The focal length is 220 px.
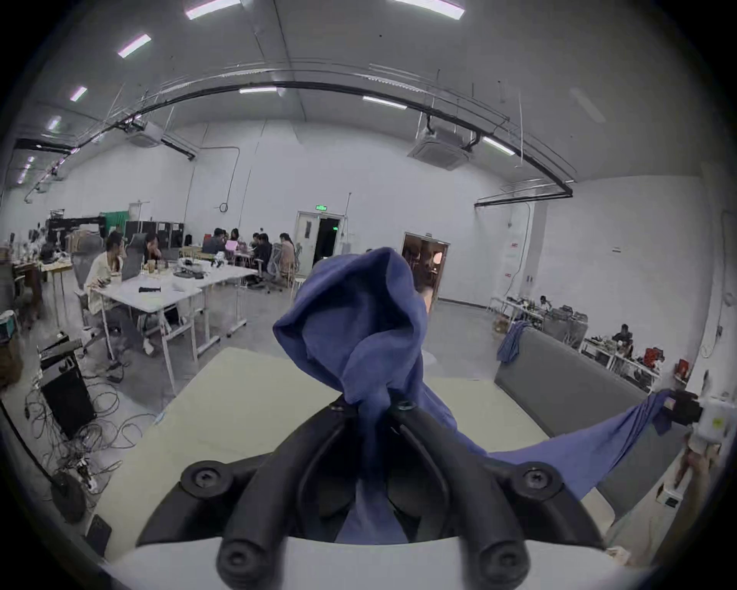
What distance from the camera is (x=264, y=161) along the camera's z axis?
5.83m

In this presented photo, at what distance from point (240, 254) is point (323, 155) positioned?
4.33 metres

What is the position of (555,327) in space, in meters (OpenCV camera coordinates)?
(3.073, 0.532, 2.730)

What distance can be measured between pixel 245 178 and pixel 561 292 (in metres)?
10.94

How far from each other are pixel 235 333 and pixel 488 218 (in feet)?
27.75

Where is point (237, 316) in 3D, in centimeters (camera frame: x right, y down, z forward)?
(-168.2, 26.5, 247.9)

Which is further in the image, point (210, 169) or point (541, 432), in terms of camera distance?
point (210, 169)

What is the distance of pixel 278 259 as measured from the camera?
4359mm

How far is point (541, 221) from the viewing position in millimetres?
5958

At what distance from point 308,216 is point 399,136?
4.11 meters

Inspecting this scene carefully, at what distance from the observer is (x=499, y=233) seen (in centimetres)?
731.6

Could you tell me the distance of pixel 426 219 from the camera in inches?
272.53

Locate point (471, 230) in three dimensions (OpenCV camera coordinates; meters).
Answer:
(3.730, -2.378, 7.180)

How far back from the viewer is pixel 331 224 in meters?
6.75

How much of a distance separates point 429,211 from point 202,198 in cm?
802.1

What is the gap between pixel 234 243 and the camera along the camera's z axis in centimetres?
445.1

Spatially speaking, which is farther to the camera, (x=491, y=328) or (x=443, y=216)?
(x=443, y=216)

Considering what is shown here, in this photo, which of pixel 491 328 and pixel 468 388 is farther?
pixel 491 328

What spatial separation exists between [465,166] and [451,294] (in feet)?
15.72

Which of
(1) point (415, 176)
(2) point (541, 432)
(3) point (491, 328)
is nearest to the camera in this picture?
(2) point (541, 432)

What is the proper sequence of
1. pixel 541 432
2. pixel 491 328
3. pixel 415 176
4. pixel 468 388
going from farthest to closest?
1. pixel 415 176
2. pixel 491 328
3. pixel 468 388
4. pixel 541 432

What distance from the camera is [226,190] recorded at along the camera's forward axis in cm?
587.8

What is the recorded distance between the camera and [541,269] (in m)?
6.11
